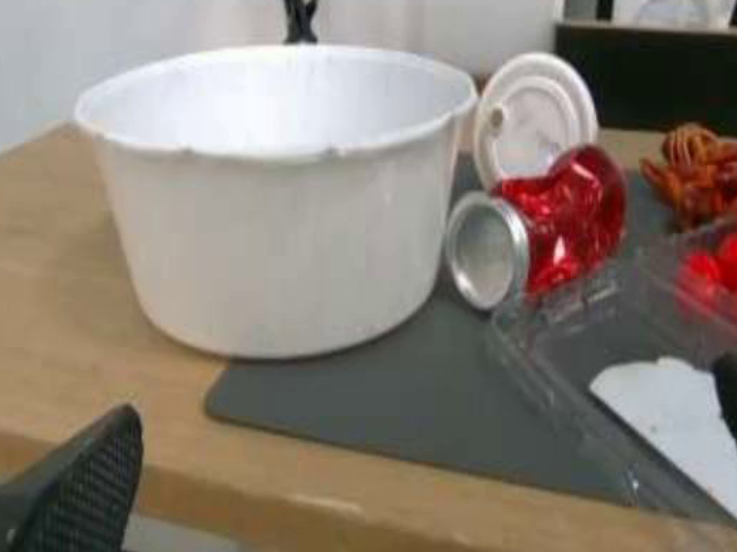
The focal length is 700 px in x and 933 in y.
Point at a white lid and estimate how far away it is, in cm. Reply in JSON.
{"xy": [534, 113], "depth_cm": 48.7}
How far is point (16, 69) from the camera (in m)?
1.043
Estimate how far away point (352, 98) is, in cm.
49.5
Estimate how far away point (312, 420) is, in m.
0.327
